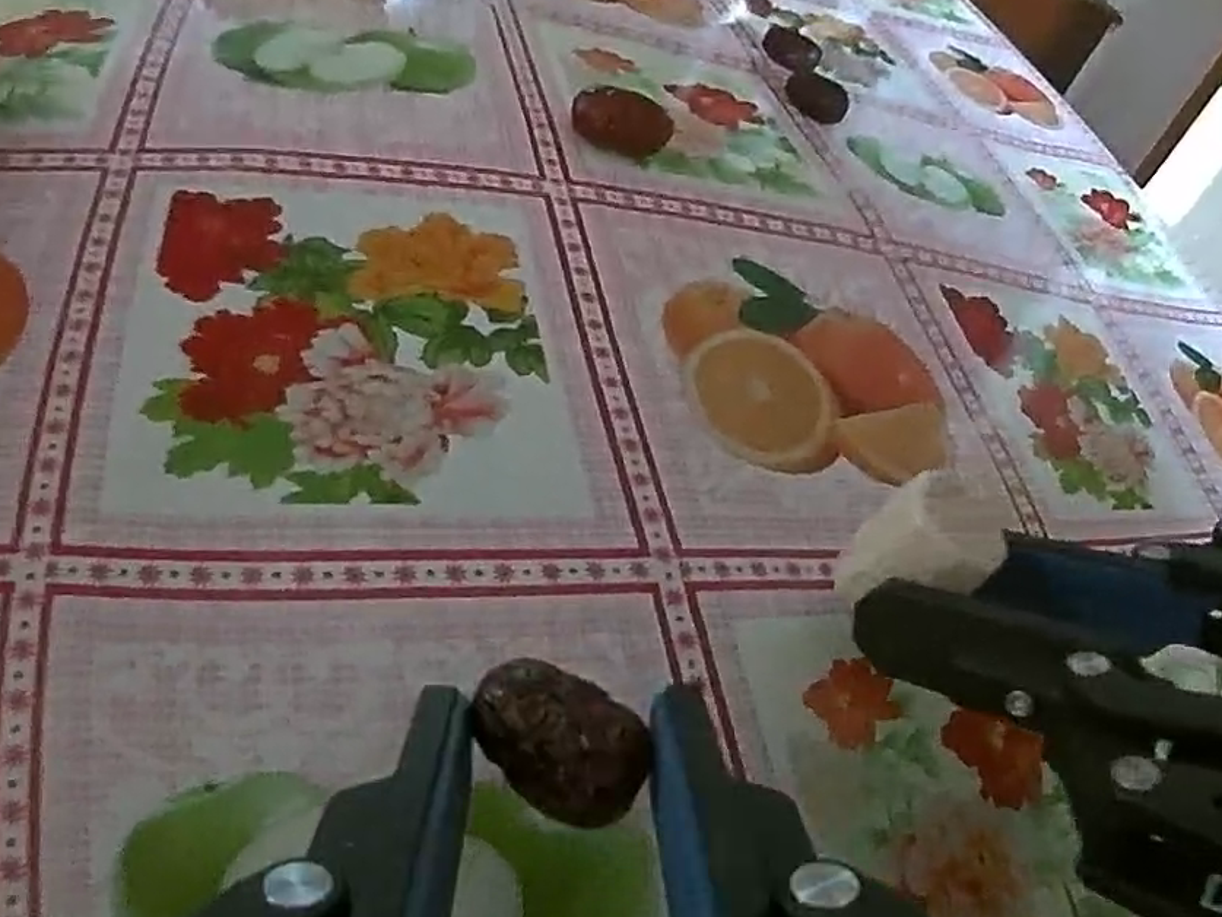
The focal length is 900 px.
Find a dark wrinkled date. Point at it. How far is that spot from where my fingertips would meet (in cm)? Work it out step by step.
Where the fingertips would meet: pixel (554, 715), depth ≈ 13.1 cm
Dark wrinkled date: pixel (571, 751), depth ≈ 11.2 cm
Forward = object depth - fingertip depth = 11.2 - 13.1 = -1.9 cm
Right of the fingertips ≈ 0.2 cm
Down from the fingertips ≈ 0.0 cm
Total distance = sqrt(forward^2 + right^2 + down^2) = sqrt((-1.9)^2 + 0.2^2 + 0.0^2) = 1.9 cm
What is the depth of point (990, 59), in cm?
46.7
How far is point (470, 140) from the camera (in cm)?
24.8
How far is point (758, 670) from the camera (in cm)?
17.1
